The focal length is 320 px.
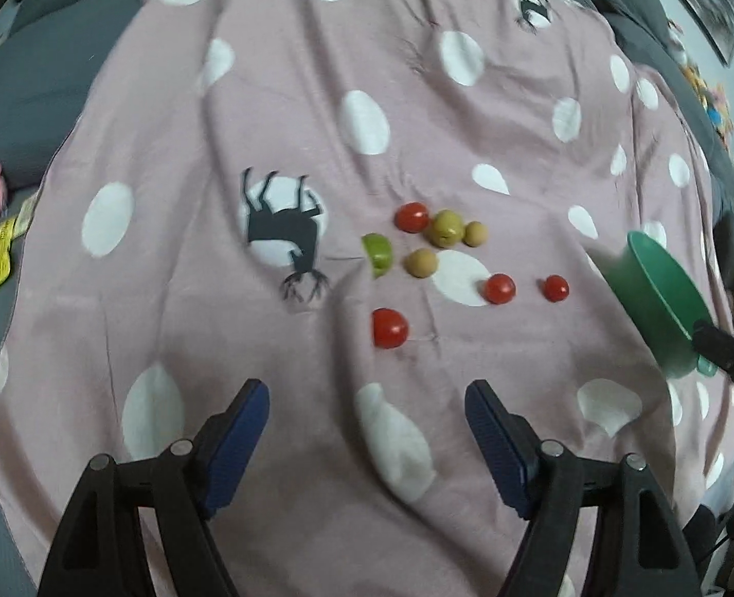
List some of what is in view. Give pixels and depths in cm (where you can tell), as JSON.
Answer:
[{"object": "pink dotted cloth", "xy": [319, 120], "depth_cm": 27.2}, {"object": "green fruit", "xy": [378, 255], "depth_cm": 25.0}, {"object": "bowl", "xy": [653, 285]}]

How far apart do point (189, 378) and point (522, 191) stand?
1.520 feet

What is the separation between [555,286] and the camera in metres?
0.281

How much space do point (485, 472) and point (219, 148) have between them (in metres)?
0.292

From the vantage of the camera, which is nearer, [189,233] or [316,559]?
[316,559]

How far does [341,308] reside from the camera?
207mm

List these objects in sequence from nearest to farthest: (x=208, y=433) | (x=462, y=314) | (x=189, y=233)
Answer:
(x=208, y=433) → (x=189, y=233) → (x=462, y=314)

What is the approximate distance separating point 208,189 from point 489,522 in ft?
0.981

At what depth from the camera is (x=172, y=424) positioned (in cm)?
14.6

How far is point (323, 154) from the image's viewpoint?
0.877 feet

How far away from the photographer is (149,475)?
2.42 inches

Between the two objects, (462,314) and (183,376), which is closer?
(183,376)

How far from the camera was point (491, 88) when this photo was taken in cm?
31.2

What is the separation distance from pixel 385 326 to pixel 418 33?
33.2 centimetres

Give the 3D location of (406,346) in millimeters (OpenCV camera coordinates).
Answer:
(29, 35, 226)

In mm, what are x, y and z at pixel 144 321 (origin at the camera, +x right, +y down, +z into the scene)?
(-162, 16, 187)

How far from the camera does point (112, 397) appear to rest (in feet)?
0.506

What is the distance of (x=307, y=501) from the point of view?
0.469ft
